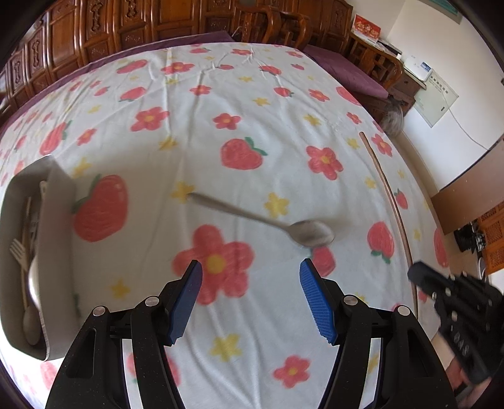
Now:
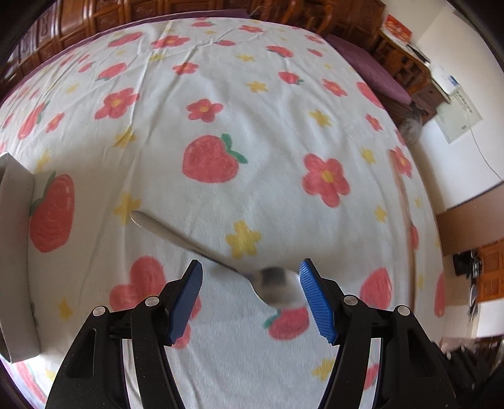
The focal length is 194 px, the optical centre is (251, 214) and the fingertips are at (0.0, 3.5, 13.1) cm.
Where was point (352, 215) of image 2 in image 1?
[349, 185]
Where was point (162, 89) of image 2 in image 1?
[187, 107]
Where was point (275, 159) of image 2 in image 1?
[286, 151]
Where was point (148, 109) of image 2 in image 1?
[181, 122]
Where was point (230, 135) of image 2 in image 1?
[251, 137]
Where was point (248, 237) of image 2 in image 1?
[280, 203]
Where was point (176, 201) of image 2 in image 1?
[223, 184]
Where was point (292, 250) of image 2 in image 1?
[312, 210]
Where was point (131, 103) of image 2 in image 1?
[164, 118]
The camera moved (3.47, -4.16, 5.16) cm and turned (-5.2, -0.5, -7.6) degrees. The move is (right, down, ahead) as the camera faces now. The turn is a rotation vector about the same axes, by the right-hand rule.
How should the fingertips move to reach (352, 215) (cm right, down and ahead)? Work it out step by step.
Match in image 1: (349, 185)
Lens distortion: too large to triangulate
Depth by eye: about 16.7 cm
Right of the camera: about 9.6 cm
Down from the camera: about 0.2 cm
From the fingertips = (right, down, depth) - fingertips = (9.6, 0.2, 16.7) - (0.0, 3.5, 13.1) = (9.6, -3.3, 3.6) cm
Is that point where the fingertips would close? no
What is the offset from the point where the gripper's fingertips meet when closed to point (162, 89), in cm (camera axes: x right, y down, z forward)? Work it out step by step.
Match in image 1: (187, 107)
Lens distortion: too large to triangulate
Depth by eye: about 16.9 cm
Right of the camera: about -10.2 cm
Down from the camera: about -14.1 cm
From the fingertips = (right, down, depth) - fingertips = (-10.2, -14.1, 16.9) - (0.0, 3.5, 13.1) = (-10.2, -17.6, 3.8) cm
Is that point where the fingertips would close? no
